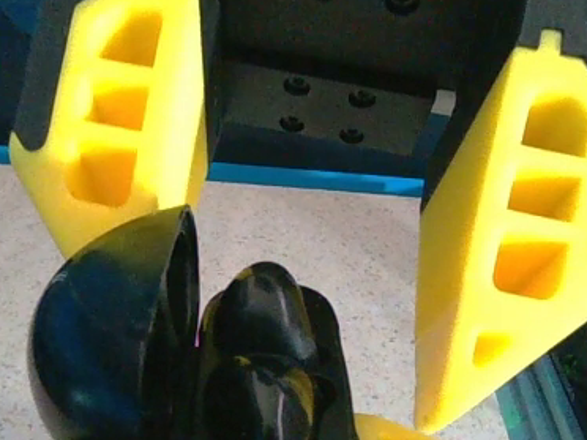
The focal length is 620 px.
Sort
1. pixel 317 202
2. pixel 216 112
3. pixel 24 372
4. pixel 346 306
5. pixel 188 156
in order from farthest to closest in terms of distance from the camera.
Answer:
1. pixel 317 202
2. pixel 346 306
3. pixel 24 372
4. pixel 216 112
5. pixel 188 156

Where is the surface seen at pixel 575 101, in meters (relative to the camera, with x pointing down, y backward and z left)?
(-0.019, -0.100, -0.045)

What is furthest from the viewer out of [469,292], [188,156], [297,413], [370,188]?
[370,188]

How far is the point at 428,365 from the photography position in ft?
0.348

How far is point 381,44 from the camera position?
137 millimetres

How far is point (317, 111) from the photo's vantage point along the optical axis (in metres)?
0.156

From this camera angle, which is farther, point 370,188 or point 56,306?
point 370,188

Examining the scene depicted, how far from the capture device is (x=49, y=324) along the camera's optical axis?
0.206 feet

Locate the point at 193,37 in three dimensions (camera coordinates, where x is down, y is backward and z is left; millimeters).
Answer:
(-32, -106, 17)

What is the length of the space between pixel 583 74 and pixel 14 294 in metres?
0.477

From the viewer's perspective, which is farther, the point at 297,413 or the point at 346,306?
the point at 346,306

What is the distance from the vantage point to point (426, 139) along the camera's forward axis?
69.6 cm

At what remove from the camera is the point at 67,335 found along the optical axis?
6.1 cm

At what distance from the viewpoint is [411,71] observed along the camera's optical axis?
0.469ft

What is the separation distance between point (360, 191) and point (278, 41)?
57.1 cm

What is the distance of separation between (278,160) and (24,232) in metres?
0.293

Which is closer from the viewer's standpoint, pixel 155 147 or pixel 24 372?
pixel 155 147

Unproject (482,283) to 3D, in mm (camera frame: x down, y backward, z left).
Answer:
(10, -96, -29)

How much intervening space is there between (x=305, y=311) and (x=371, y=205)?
1.850ft

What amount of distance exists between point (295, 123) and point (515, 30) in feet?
0.230

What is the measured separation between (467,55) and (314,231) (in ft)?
1.520

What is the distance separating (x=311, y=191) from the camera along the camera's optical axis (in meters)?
0.661

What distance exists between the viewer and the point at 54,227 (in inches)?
3.80
